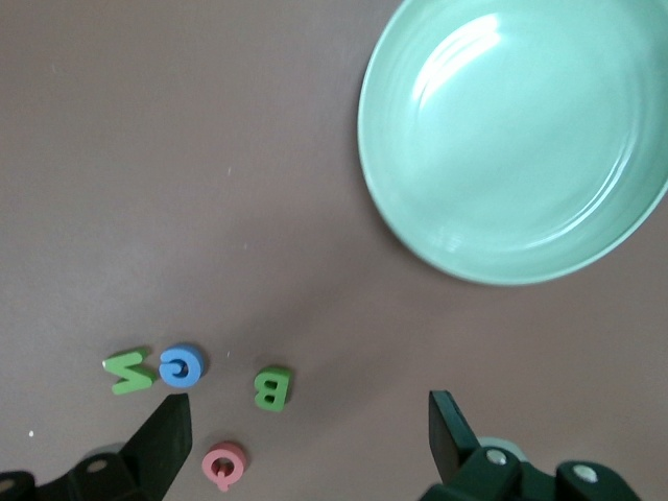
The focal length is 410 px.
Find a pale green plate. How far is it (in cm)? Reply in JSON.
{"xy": [514, 122], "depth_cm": 26.0}
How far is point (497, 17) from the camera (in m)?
0.246
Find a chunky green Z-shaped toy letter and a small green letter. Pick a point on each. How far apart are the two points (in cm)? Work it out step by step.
Chunky green Z-shaped toy letter: pixel (123, 364), depth ≈ 29.6 cm
Small green letter: pixel (272, 381), depth ≈ 30.7 cm
Difference across the image ≈ 11.0 cm
Depth difference = 30.7 − 29.6 = 1.1 cm
Distance = √(difference across the image² + depth difference²) = √(11.0² + 1.1²) = 11.1 cm
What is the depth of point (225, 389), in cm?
30.7
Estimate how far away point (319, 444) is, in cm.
31.6
